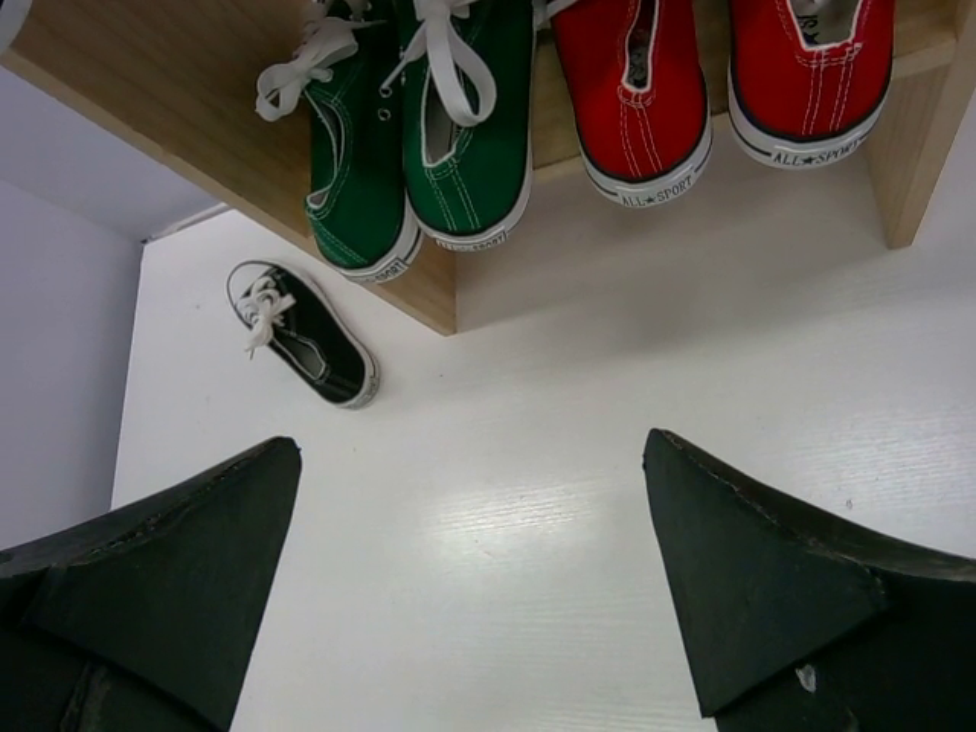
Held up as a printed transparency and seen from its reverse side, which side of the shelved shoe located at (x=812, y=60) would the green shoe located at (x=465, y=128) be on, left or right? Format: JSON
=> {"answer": "right"}
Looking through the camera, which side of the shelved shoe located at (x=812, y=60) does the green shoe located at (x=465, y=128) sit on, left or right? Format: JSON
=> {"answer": "left"}
